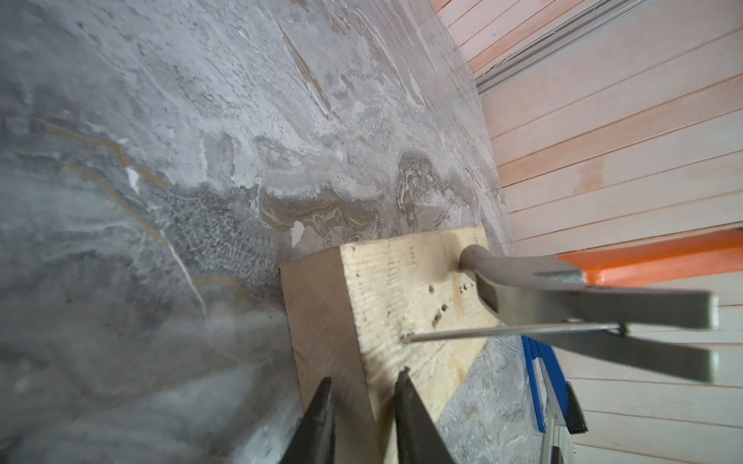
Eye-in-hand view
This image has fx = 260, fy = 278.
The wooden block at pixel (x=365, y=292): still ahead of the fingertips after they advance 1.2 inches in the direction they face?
no
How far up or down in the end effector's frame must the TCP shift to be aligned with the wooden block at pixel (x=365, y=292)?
1.1 inches up
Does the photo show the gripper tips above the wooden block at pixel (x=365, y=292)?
no
